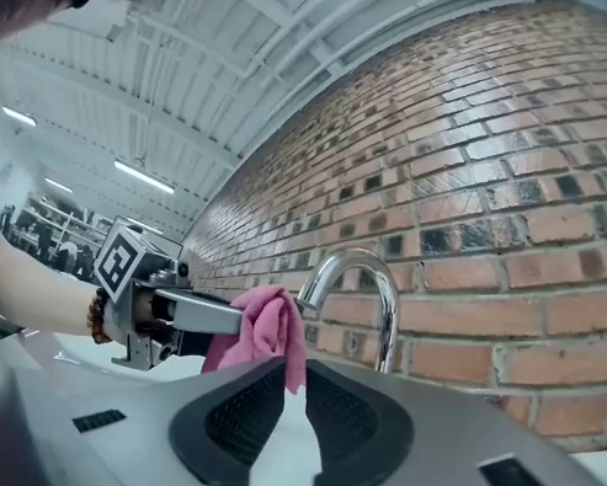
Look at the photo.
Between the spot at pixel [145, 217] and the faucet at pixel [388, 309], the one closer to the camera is the faucet at pixel [388, 309].
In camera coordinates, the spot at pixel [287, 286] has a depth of 0.497 m.
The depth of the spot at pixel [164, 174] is 2.889 m.
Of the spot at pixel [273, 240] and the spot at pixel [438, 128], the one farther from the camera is the spot at pixel [273, 240].
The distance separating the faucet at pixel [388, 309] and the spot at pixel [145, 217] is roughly 5.403 m.
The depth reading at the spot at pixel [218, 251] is 1.156 m.
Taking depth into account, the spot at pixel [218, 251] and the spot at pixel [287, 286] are 0.839 m apart.
